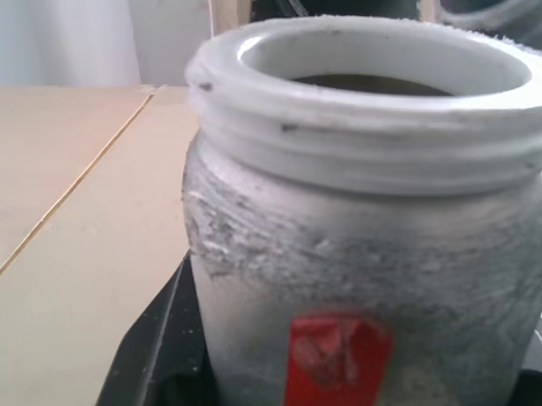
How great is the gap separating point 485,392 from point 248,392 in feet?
0.101

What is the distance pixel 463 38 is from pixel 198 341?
2.15 inches

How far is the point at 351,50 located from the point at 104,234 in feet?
1.164

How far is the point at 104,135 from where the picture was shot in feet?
1.845

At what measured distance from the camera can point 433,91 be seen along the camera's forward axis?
6.4cm

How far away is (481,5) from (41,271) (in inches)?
13.22

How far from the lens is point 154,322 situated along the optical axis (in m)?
0.066

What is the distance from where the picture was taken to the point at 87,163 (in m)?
0.496

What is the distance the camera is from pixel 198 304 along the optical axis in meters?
0.069

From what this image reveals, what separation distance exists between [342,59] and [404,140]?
20 mm

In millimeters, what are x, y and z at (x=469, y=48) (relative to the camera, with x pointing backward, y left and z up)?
(-60, -26, 21)

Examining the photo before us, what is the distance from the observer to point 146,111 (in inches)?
24.87

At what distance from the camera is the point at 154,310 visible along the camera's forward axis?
69 mm

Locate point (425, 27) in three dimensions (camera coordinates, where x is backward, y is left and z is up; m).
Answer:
(-0.062, -0.021, 0.024)

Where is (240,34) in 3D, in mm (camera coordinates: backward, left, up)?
(-61, 4, 22)

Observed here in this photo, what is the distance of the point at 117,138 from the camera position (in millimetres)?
554

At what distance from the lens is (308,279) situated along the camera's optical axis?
0.179 ft
